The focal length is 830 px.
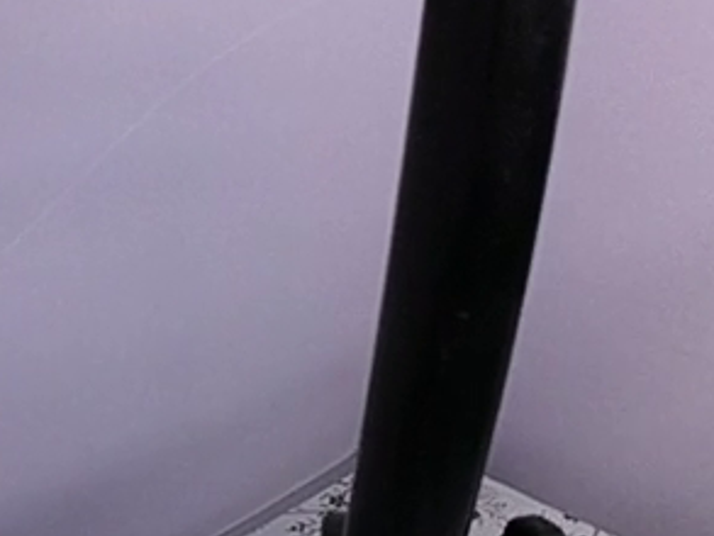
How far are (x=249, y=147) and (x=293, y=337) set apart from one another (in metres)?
0.159

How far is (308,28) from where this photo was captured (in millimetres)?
512

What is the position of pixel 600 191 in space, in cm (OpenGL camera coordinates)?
(19.5, 6.2, -64.4)

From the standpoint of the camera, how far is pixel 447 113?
95 mm

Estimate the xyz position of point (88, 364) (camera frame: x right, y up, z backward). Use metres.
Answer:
(-0.147, -0.052, -0.437)

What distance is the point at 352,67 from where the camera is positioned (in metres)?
0.562

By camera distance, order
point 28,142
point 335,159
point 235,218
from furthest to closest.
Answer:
point 335,159
point 235,218
point 28,142

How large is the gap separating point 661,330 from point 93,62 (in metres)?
0.469

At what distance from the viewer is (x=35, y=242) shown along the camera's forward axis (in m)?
0.386

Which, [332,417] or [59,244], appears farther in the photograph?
[332,417]

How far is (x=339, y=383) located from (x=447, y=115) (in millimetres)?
586

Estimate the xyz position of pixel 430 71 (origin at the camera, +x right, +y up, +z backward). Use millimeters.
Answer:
(9, 23, -95)

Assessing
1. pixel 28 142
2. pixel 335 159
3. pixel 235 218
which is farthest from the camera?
pixel 335 159

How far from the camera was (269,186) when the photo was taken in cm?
52.5

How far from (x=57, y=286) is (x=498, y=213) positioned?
0.352 m

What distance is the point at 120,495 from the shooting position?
488 millimetres

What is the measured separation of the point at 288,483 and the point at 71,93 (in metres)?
0.383

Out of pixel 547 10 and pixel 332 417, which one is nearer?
pixel 547 10

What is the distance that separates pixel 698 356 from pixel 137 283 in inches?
16.89

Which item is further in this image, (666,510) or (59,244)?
(666,510)

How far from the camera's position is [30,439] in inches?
16.39

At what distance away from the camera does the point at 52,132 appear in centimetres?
37.6

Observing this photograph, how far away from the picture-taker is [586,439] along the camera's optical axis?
0.682m
